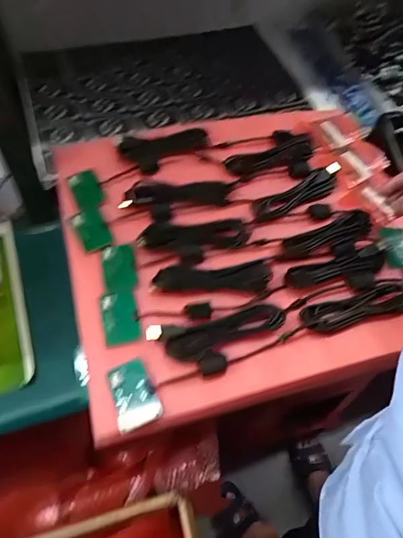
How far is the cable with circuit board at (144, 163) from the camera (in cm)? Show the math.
Edges: (73, 196), (201, 128)
True size ~ 21.5 cm
Apparent size = sqrt((201 - 73)**2 + (196 - 128)**2) = 145 px
Focal length ~ 410 px
Distance from the camera = focal length * true size / apparent size = 410 * 21.5 / 145 = 60.8 cm
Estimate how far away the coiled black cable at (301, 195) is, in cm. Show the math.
Edges: (252, 212), (341, 168)
True size ~ 14.4 cm
Apparent size = sqrt((341 - 252)**2 + (212 - 168)**2) = 99 px
Distance from the camera = focal length * true size / apparent size = 410 * 14.4 / 99 = 59.6 cm
